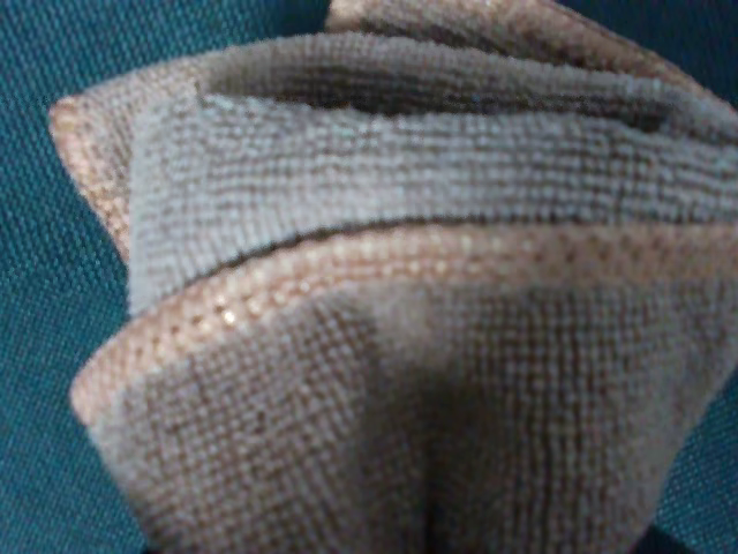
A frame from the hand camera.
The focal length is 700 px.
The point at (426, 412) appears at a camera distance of 75 millimeters.
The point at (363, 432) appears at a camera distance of 73 millimeters.
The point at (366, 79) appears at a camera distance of 88 millimeters.
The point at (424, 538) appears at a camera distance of 77 millimeters.
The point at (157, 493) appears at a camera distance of 73 millimeters.
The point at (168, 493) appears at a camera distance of 73 millimeters.
